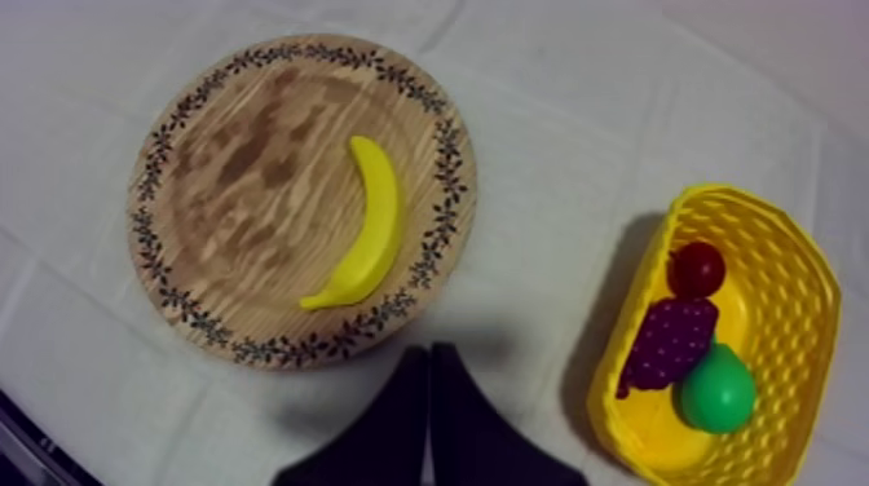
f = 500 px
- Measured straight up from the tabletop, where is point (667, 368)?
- ~4 cm
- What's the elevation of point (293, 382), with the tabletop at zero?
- ~0 cm
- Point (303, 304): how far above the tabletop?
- ~2 cm
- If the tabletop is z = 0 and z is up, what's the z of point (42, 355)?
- ~0 cm
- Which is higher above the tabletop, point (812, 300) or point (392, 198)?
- point (812, 300)
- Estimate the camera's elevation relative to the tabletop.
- ~38 cm
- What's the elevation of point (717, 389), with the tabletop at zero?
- ~5 cm
